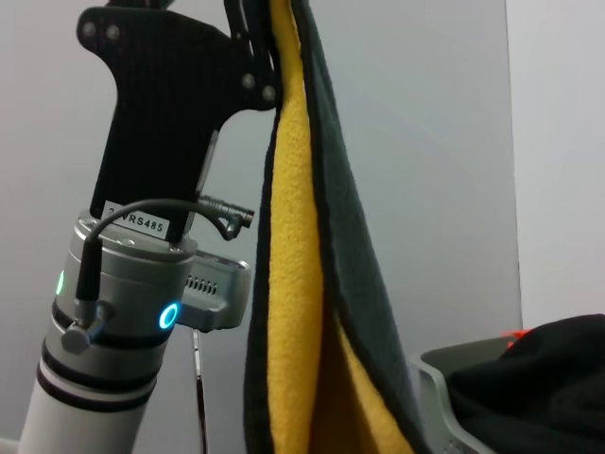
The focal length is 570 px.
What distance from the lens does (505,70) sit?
0.691m

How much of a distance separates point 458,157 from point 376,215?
0.124 meters

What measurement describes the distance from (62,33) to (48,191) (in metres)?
0.154

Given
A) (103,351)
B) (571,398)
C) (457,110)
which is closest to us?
(103,351)

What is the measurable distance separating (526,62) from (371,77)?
18.8 centimetres

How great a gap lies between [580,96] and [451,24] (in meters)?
0.165

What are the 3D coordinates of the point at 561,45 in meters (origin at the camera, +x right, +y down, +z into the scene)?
(0.274, -0.198, 0.627)

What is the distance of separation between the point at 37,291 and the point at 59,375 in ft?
1.218

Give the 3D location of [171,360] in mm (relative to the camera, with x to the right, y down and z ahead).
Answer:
(-140, 135, 587)

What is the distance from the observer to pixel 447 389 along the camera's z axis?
435mm

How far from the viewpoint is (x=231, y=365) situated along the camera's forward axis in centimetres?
59.9

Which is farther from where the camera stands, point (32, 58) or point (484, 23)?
point (484, 23)

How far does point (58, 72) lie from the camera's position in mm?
565

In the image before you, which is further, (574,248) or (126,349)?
(574,248)

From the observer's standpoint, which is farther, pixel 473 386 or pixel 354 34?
pixel 354 34

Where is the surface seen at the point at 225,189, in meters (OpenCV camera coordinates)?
(-0.087, -0.041, 0.594)

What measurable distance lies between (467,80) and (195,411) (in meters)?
0.477

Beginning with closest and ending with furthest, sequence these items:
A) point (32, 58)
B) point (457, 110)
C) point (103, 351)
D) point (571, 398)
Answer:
point (103, 351)
point (571, 398)
point (32, 58)
point (457, 110)

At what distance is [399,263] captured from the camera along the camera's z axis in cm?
64.6

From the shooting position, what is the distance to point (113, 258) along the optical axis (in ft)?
0.730

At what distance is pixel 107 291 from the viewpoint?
8.90 inches

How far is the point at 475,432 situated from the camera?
0.397 metres

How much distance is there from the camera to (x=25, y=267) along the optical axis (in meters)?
0.564
